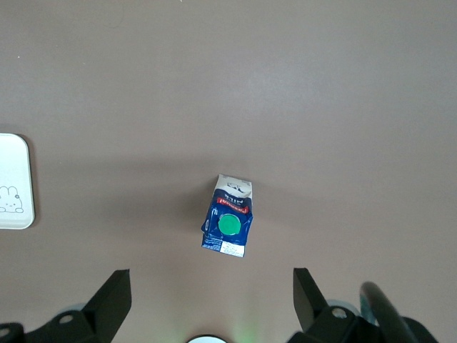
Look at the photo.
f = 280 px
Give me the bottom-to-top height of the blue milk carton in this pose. It stands 20.9 cm high.
